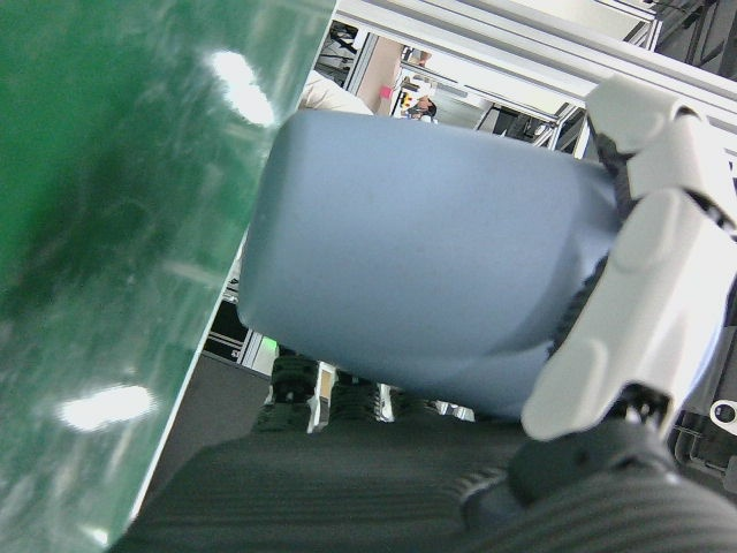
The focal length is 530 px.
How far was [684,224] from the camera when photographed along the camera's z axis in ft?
0.317

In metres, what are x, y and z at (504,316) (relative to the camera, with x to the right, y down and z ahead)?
(0.030, 0.008, 0.118)

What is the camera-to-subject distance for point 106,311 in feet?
0.684

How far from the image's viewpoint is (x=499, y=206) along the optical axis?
0.394 feet

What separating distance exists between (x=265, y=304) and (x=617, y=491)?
0.278 ft

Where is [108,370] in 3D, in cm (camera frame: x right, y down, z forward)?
(-11.1, 3.8, 22.7)

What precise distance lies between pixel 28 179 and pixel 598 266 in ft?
0.474

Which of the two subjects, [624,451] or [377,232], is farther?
[377,232]

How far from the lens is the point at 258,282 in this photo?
0.129 m

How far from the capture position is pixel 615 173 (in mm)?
124

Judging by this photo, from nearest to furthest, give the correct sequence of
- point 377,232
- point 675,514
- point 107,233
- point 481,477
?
point 675,514 < point 481,477 < point 377,232 < point 107,233

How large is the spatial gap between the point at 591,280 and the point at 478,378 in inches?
1.35

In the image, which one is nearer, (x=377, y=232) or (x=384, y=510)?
(x=384, y=510)

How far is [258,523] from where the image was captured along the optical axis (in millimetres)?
90

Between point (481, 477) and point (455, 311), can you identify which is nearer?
point (481, 477)

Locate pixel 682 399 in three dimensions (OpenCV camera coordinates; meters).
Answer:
(0.055, 0.021, 0.094)

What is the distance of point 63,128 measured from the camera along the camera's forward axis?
0.489 ft

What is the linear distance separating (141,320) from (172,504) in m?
0.159

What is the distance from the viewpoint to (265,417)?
0.186 metres

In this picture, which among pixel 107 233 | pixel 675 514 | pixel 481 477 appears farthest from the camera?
pixel 107 233

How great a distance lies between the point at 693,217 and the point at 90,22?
156 millimetres

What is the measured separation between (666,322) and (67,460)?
227mm

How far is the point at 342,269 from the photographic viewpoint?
0.394 ft
